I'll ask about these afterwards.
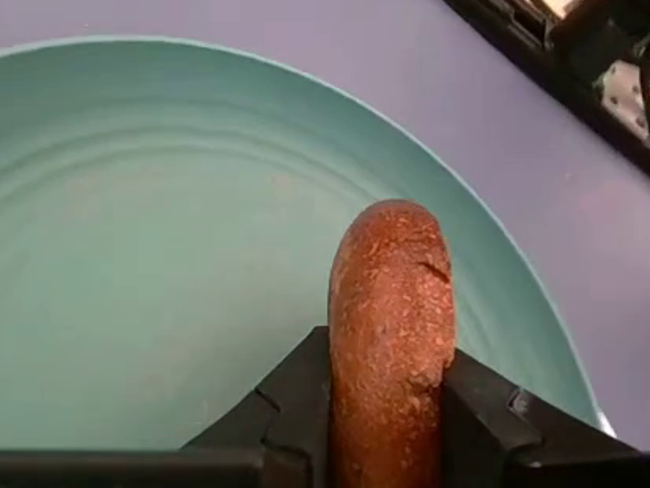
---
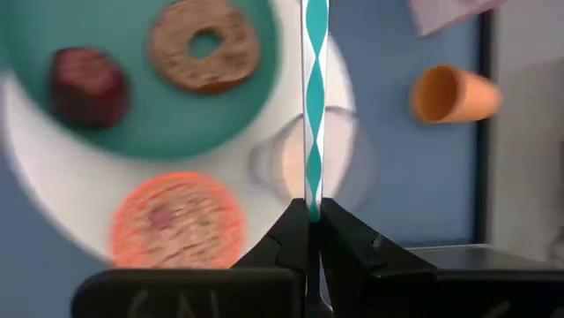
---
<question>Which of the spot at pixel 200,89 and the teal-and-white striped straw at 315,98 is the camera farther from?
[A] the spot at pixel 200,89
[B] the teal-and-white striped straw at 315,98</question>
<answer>[A] the spot at pixel 200,89</answer>
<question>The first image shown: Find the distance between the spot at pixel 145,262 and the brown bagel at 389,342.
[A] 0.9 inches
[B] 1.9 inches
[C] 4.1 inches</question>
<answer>[C] 4.1 inches</answer>
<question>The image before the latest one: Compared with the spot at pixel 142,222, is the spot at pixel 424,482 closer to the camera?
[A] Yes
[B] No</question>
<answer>[A] Yes</answer>
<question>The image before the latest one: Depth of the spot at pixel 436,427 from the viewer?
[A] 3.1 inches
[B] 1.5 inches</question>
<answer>[A] 3.1 inches</answer>
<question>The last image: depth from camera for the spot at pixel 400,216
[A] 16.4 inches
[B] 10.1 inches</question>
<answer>[A] 16.4 inches</answer>
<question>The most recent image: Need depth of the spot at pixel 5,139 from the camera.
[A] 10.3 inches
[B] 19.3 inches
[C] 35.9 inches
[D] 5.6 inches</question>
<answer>[A] 10.3 inches</answer>
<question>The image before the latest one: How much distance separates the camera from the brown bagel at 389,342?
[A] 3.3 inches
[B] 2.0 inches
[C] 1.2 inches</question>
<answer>[A] 3.3 inches</answer>
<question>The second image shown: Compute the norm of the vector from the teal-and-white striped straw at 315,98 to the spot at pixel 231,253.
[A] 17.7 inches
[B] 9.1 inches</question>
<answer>[B] 9.1 inches</answer>
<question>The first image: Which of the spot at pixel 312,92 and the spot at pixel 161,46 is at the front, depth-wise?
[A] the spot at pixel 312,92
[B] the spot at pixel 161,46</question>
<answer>[B] the spot at pixel 161,46</answer>
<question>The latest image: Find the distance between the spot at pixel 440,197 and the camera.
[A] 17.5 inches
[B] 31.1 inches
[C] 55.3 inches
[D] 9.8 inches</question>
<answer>[A] 17.5 inches</answer>
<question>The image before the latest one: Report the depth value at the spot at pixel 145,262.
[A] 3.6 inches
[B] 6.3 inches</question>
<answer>[B] 6.3 inches</answer>
